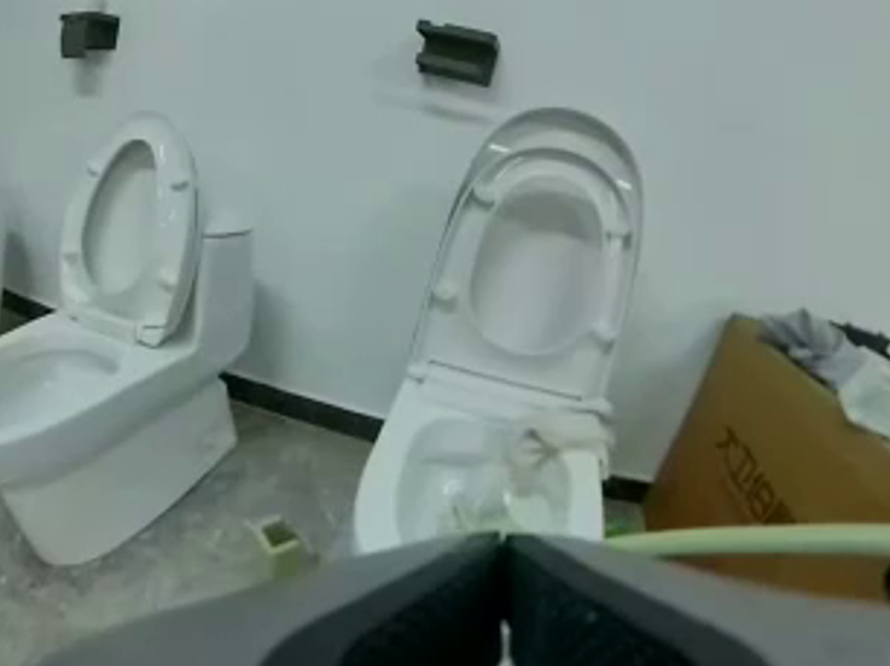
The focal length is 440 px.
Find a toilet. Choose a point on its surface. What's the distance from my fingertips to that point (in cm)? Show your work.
Where the fingertips would meet: at (523, 519), depth ≈ 11.0 cm
Toilet: at (498, 426), depth ≈ 77.6 cm
Forward = object depth - fingertip depth = 77.6 - 11.0 = 66.6 cm
Right of the fingertips ≈ 0.2 cm
Down from the fingertips ≈ 14.3 cm
Straight-line distance = √(forward² + right² + down²) = √(66.6² + 0.2² + 14.3²) = 68.1 cm
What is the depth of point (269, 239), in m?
1.079
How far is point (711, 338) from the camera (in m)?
1.070
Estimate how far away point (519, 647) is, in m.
0.096
